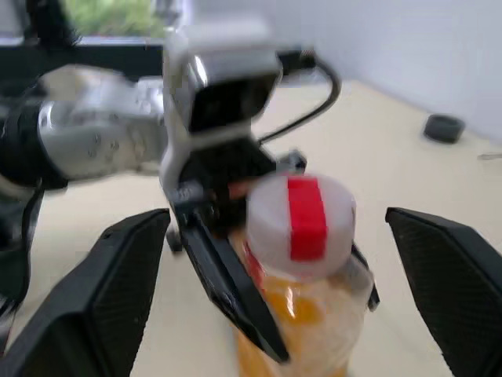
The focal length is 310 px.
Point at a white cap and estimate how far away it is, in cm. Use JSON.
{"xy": [300, 215], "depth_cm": 10.5}
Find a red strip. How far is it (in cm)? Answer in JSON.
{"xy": [309, 228], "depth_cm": 10.2}
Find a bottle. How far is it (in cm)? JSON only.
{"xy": [314, 286], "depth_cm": 11.4}
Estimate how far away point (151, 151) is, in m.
0.235
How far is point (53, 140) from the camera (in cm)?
21.2
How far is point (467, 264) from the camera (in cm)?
6.7
